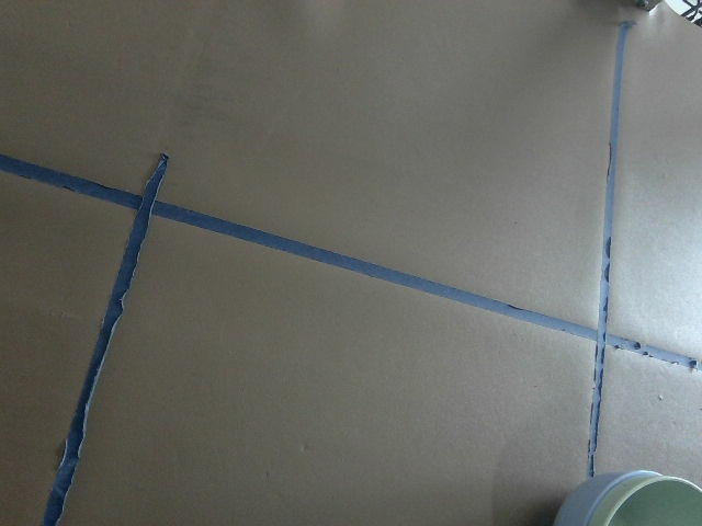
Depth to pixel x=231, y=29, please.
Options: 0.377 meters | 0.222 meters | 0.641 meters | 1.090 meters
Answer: 0.377 meters
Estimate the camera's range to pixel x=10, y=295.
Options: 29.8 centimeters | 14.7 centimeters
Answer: 29.8 centimeters
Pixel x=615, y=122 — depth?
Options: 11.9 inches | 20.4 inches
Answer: 20.4 inches
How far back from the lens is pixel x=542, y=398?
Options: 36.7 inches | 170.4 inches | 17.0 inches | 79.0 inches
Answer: 17.0 inches
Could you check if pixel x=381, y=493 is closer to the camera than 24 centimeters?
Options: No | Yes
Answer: No
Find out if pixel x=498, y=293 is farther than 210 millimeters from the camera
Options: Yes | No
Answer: Yes
